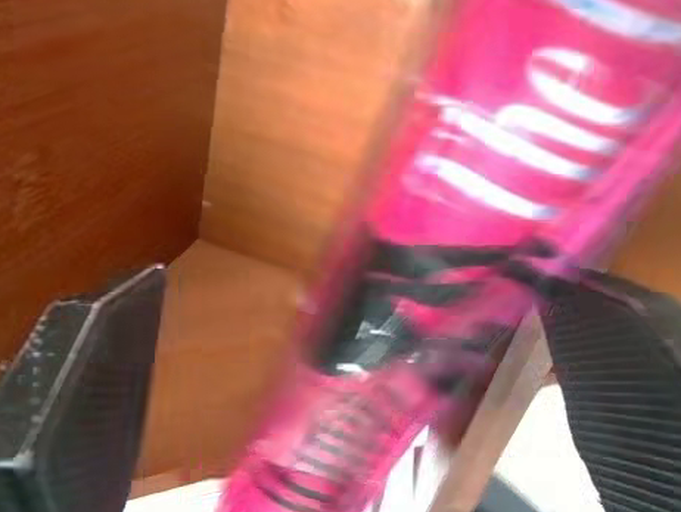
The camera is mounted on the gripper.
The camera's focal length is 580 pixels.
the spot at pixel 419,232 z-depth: 83 mm.
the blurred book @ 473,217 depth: 81 mm.
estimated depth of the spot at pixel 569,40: 69 mm.
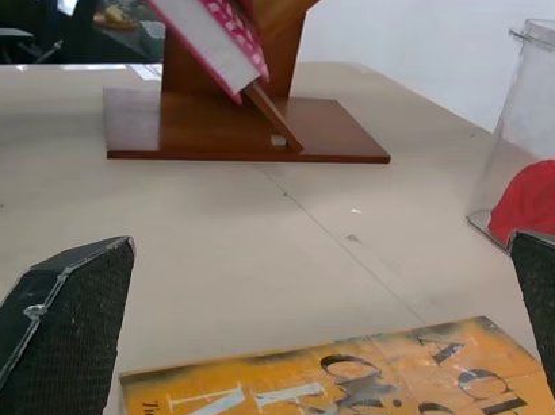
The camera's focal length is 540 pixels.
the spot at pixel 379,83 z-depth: 843 mm.
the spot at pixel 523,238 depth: 95 mm.
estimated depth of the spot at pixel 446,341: 317 mm.
